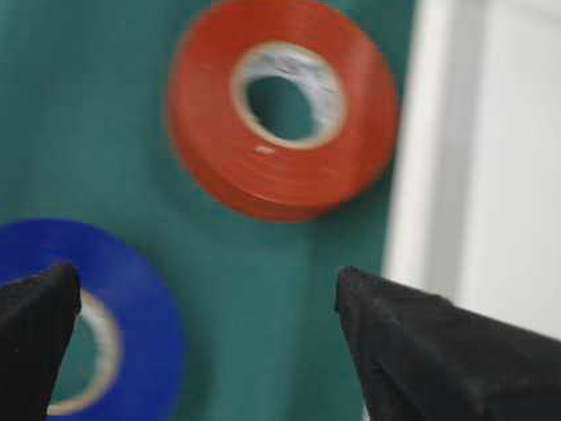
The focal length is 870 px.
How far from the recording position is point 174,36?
299mm

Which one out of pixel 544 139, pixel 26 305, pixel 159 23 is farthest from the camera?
pixel 544 139

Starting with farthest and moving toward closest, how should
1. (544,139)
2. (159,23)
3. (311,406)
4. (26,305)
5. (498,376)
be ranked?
(544,139) → (159,23) → (311,406) → (26,305) → (498,376)

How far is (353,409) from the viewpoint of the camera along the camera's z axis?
27.6cm

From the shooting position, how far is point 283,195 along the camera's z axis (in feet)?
0.892

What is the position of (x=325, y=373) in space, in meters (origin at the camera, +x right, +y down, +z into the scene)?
(0.014, 0.052, 0.277)

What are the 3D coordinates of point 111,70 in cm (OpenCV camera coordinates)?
(-5.6, -4.7, 28.8)

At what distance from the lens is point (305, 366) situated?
0.276 m

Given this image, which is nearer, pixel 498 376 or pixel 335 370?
pixel 498 376

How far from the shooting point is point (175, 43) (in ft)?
0.978

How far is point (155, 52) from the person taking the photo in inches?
11.61

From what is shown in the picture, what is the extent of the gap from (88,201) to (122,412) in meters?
0.070

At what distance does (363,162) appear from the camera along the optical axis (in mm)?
283

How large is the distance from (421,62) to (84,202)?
0.113 meters

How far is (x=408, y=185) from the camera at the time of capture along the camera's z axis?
25.8 cm

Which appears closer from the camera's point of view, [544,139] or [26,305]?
[26,305]

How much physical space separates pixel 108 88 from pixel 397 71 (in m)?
0.105

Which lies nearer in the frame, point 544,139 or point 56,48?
point 56,48

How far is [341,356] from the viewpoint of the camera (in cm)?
28.1

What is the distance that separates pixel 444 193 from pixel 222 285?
8.8 centimetres

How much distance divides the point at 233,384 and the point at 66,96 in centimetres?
10.7

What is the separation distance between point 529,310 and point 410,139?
0.084 m

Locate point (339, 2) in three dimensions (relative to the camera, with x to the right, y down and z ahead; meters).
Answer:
(0.021, -0.076, 0.323)
